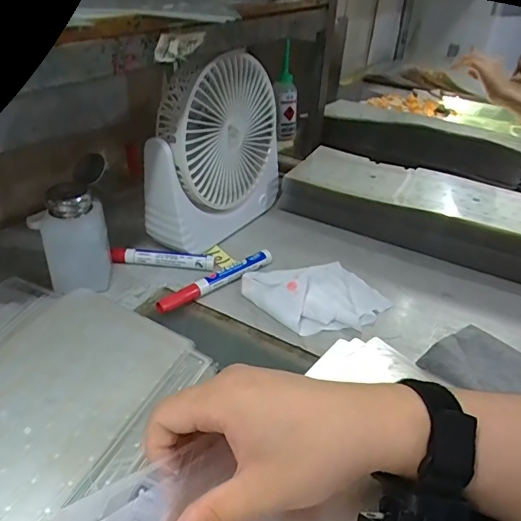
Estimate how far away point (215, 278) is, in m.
0.464
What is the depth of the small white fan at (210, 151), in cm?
52.2
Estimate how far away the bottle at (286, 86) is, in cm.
81.5
